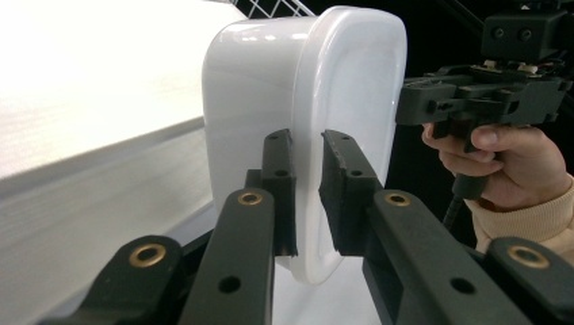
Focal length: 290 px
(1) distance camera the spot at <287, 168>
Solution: 8.5 cm
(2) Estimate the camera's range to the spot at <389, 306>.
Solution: 6.7 cm
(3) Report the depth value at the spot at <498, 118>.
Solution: 17.9 cm
